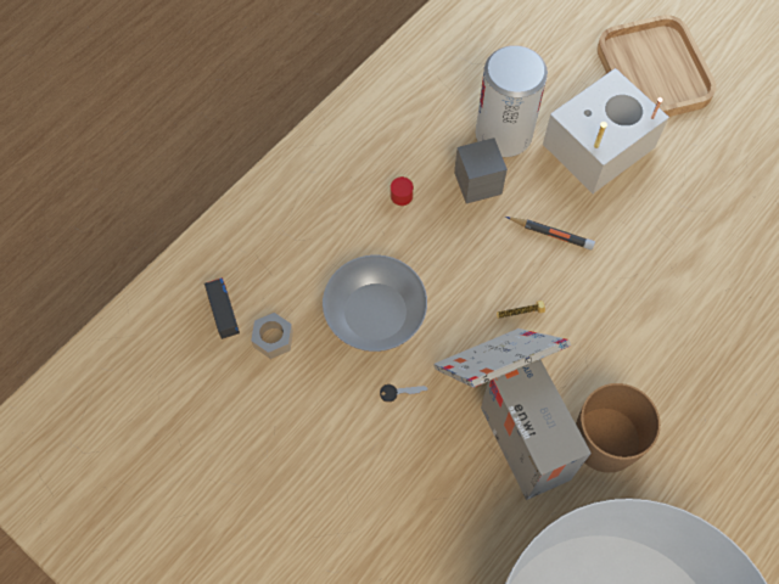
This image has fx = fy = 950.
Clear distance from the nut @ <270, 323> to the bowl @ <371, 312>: 0.036 m
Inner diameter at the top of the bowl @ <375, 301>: 0.105 m
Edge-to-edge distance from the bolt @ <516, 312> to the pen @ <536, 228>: 0.077 m
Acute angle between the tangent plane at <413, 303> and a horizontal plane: 42°
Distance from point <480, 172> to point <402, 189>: 0.089 m
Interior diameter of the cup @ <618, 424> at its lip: 0.070 m
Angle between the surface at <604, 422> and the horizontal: 0°
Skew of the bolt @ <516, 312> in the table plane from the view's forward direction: 79°
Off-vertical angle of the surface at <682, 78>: 90°
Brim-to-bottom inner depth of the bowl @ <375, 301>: 0.025 m
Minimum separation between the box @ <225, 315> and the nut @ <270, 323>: 0.016 m
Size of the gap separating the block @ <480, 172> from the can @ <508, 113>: 0.010 m
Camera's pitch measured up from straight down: 24°
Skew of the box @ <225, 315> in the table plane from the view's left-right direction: 71°
